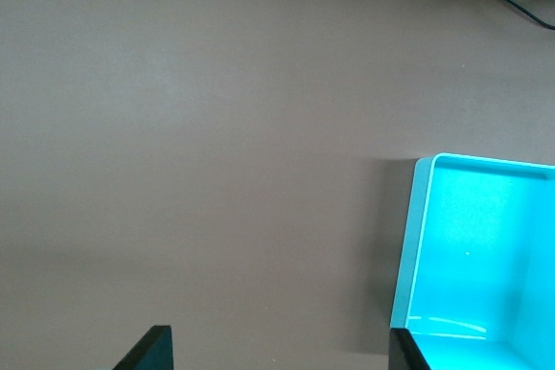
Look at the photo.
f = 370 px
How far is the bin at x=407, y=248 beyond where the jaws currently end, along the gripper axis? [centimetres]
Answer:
Approximately 41.1cm
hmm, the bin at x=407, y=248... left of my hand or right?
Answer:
Right
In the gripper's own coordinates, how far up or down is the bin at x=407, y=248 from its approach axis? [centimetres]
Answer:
6.2cm down
